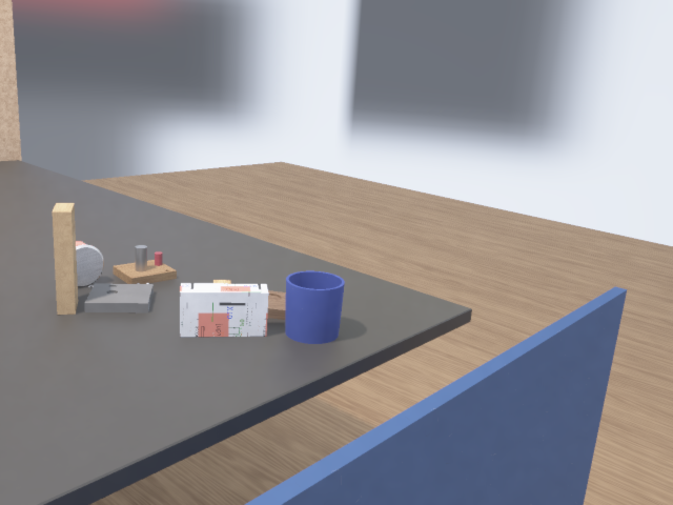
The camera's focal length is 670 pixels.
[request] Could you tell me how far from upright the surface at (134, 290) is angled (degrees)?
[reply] 90
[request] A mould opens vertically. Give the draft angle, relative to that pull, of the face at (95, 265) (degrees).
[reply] 0
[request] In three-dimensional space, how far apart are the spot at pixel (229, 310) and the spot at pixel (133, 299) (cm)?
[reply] 21
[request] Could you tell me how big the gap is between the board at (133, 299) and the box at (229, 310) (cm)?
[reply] 9
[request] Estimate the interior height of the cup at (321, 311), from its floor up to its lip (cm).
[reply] 9
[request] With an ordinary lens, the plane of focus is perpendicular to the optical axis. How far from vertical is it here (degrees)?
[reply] 16
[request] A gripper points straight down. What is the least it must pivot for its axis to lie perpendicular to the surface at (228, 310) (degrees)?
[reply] 90
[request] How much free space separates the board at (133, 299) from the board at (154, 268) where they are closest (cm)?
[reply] 4
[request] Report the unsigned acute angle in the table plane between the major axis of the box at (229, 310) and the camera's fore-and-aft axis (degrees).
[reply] 79
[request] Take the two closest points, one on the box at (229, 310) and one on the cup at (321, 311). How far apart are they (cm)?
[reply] 3
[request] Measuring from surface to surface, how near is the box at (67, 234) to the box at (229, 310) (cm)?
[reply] 19
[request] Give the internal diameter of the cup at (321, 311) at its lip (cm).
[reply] 9
